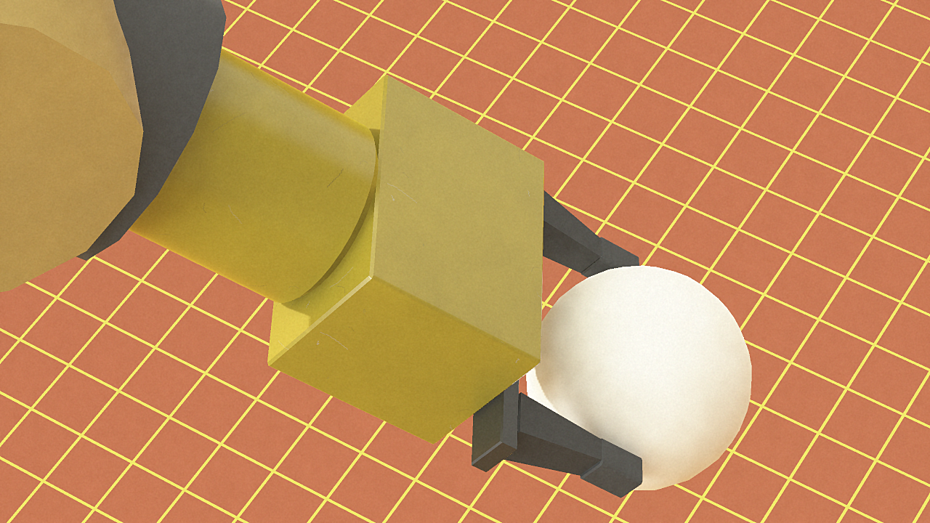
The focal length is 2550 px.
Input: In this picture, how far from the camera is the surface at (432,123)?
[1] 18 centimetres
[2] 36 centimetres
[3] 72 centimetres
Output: 3
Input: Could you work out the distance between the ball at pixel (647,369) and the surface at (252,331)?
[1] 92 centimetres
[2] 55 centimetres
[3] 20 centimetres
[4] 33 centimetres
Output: 4
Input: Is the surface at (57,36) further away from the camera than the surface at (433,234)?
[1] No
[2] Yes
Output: 1
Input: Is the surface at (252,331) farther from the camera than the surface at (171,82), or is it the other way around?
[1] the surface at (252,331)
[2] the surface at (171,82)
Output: 1
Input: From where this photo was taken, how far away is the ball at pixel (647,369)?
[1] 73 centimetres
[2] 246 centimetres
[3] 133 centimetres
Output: 1
